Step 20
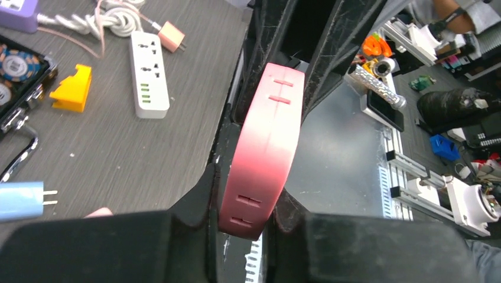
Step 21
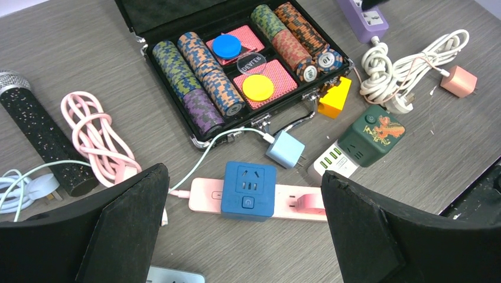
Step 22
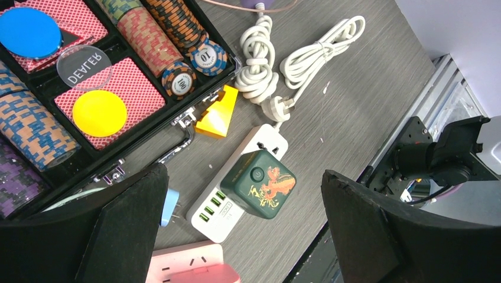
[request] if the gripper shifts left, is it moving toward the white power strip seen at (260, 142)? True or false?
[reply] False.
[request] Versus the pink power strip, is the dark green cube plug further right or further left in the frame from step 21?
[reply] Right.
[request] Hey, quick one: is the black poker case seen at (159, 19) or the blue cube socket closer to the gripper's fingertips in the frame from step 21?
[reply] The blue cube socket.
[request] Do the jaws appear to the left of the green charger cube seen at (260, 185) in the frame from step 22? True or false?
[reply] True.
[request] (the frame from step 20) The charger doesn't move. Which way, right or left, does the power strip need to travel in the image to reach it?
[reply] Left.
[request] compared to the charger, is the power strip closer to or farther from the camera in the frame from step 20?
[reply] Farther.
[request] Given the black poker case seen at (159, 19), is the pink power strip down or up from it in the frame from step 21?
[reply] Down.
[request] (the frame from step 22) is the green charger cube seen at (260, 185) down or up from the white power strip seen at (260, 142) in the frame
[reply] Down.
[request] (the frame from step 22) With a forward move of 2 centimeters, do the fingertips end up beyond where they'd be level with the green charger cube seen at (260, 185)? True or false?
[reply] False.
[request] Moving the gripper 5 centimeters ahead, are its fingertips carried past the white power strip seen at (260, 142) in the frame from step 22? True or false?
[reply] False.
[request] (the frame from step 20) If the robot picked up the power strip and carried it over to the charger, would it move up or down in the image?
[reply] Down.
